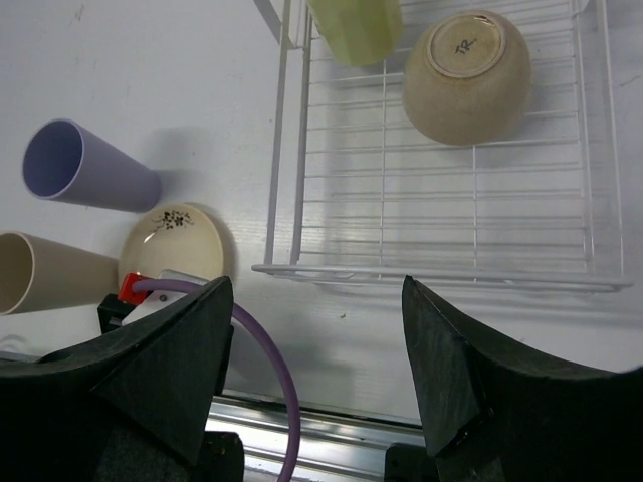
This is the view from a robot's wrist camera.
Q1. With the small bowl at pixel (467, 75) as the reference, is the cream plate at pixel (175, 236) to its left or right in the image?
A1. Left

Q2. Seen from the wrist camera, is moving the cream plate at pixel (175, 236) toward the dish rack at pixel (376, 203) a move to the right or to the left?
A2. Right

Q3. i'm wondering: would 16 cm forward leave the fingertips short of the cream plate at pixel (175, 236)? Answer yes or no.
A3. Yes

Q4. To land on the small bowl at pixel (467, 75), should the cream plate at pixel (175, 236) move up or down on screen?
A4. Up

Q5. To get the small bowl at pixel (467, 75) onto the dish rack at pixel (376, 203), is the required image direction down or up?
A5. Down

